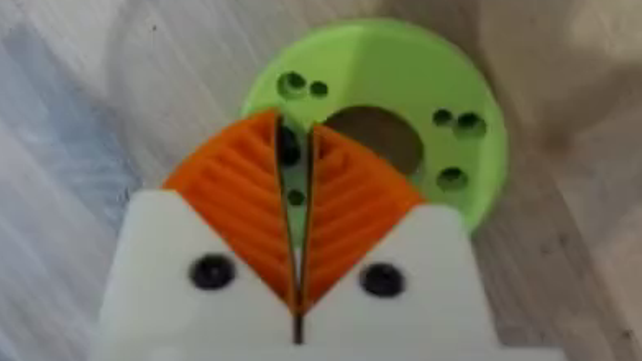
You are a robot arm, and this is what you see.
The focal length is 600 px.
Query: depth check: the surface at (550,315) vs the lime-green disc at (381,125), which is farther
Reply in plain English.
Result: I'd go with the surface at (550,315).
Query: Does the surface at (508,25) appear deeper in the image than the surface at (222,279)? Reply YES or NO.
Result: YES
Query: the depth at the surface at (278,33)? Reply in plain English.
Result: Close to 8.0 inches.
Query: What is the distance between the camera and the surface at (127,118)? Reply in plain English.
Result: Close to 8.9 inches.
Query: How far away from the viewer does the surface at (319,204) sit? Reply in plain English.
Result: Its depth is about 6.6 inches.
